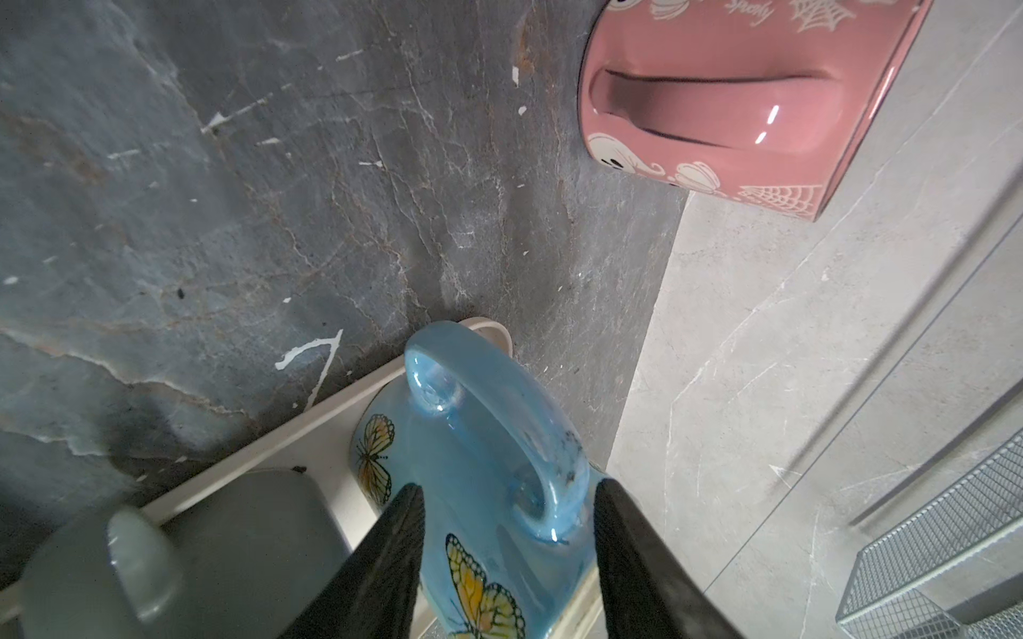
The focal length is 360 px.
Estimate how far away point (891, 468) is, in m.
0.383
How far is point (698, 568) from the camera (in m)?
0.659
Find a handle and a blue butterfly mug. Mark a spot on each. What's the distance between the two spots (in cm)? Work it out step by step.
Handle: pixel (779, 114), depth ≈ 10.3 cm
Blue butterfly mug: pixel (506, 584), depth ≈ 11.5 cm
Gap across the image ≈ 15.7 cm
Depth gap = 11.5 − 10.3 = 1.2 cm
Distance = √(gap across the image² + depth gap²) = √(15.7² + 1.2²) = 15.7 cm
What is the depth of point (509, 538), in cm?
12.1
